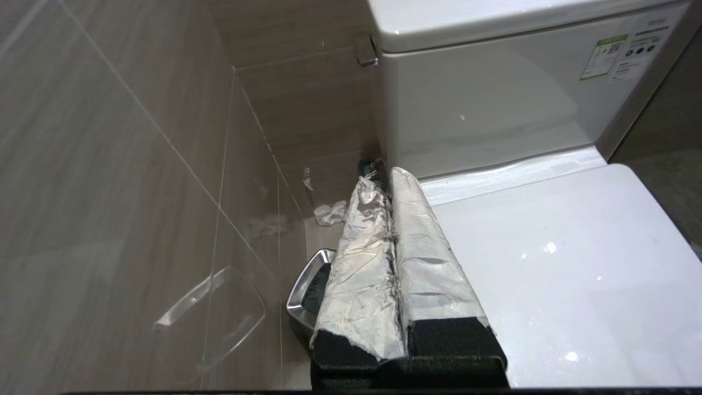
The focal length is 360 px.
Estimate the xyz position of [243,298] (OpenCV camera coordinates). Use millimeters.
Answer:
(-179, 163, 600)

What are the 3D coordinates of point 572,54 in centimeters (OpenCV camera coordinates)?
(32.4, -21.3, 52.5)

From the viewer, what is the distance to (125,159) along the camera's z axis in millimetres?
360

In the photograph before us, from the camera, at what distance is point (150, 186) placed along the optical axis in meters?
0.395

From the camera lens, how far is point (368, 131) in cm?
99.2

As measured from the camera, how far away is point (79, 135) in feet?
1.009

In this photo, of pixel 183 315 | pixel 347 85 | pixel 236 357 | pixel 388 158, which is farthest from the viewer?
pixel 347 85

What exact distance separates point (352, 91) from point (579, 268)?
60.7 cm

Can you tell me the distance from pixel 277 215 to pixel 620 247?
71.7 centimetres

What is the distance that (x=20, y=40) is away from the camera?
0.270 metres

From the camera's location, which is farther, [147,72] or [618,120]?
[618,120]

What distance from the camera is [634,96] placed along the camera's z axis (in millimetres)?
613

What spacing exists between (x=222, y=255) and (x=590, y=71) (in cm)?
63.3

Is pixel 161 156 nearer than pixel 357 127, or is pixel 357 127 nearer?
pixel 161 156

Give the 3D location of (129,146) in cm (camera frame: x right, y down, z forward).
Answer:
(-23.0, -5.6, 37.3)

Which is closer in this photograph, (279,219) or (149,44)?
(149,44)

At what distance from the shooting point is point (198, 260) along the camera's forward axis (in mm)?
473

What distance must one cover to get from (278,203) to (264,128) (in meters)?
0.201

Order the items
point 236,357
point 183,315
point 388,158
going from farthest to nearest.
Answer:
point 388,158 → point 236,357 → point 183,315

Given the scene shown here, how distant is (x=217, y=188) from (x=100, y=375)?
1.110 feet

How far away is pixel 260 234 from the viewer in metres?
0.763

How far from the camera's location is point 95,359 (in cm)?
27.7

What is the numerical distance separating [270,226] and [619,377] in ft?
2.224
